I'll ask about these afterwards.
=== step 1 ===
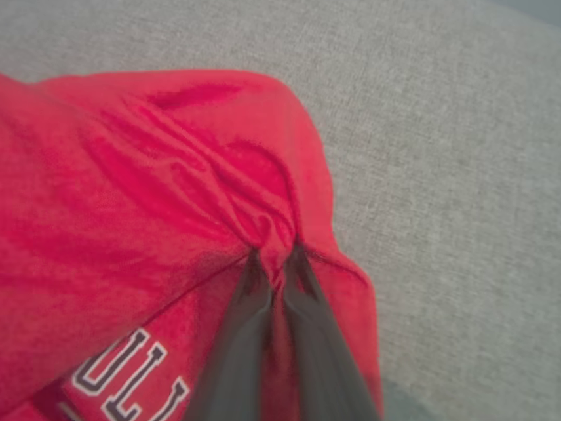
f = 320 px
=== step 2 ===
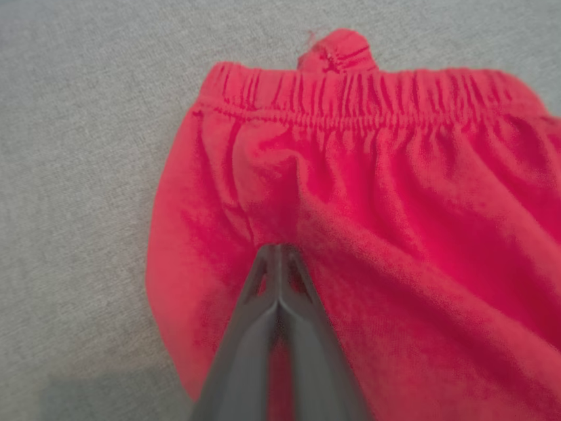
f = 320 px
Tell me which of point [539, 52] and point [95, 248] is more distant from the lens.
Point [539, 52] is the farther one.
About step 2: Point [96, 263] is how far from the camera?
The camera is 12.9 centimeters from point [96, 263].
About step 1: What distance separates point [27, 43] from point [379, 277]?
Just about 16.7 centimeters.
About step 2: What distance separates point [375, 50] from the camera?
About 18.3 centimeters.
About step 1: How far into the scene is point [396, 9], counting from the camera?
It's 14.2 centimeters away.
